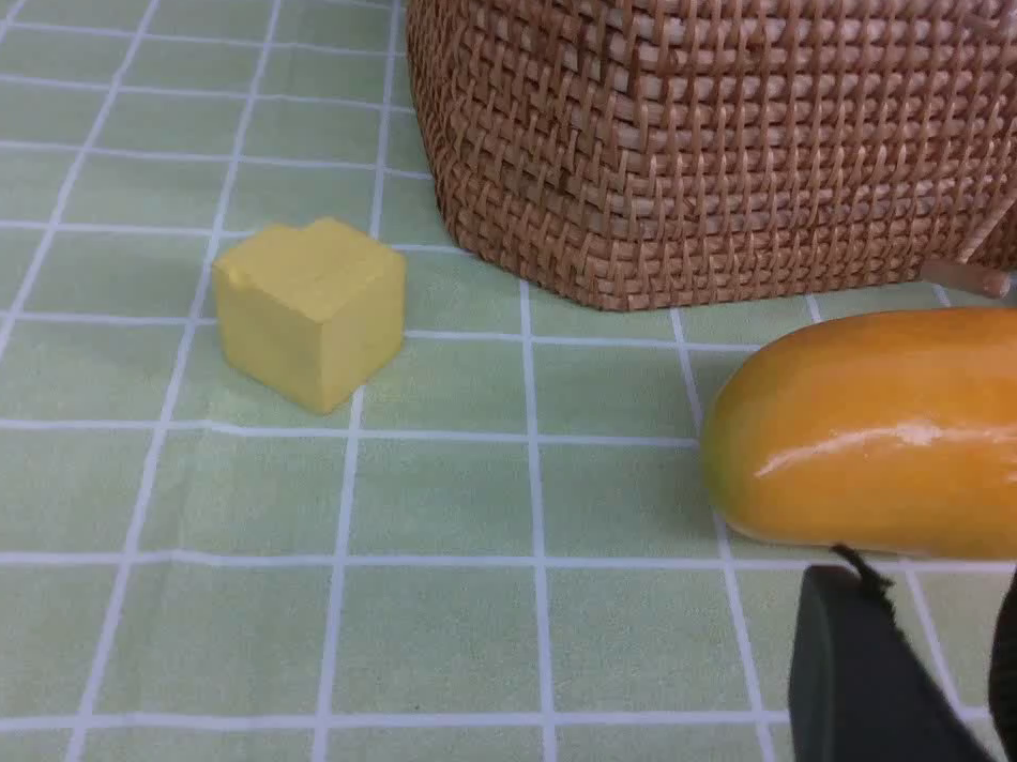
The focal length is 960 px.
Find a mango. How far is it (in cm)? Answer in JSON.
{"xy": [935, 430], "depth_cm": 21.1}
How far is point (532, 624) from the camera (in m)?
0.219
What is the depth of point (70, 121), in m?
0.332
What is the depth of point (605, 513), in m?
0.245
